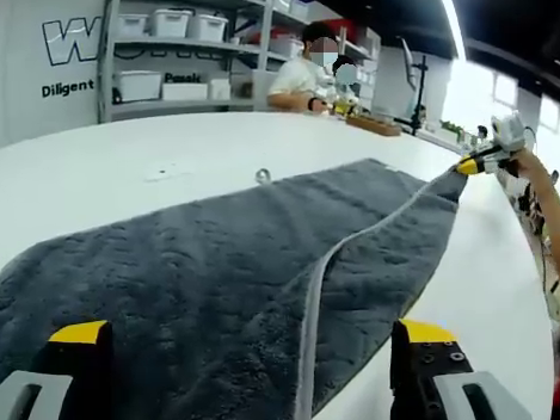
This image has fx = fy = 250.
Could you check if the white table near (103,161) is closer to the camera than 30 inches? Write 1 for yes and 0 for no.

1

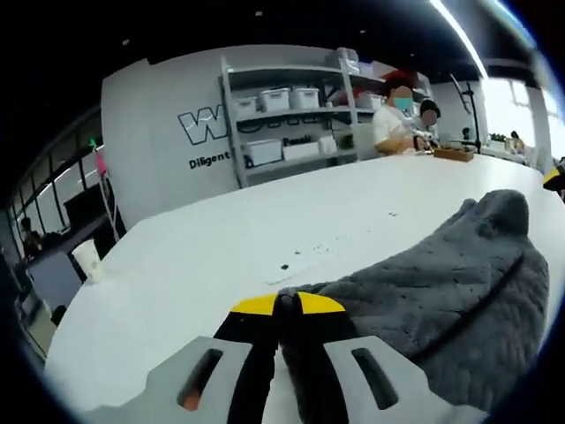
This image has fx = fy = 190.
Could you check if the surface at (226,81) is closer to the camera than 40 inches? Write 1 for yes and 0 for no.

0

